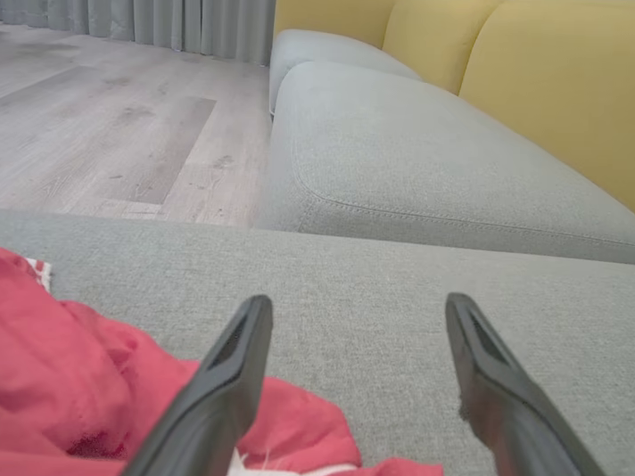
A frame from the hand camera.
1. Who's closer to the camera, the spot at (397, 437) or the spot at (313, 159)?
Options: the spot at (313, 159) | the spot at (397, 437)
the spot at (397, 437)
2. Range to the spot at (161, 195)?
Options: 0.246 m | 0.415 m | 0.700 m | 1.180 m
1.180 m
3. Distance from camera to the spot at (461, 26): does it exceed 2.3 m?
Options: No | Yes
No
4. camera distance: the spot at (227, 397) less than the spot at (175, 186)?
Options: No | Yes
Yes
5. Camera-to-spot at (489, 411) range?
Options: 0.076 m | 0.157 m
0.076 m
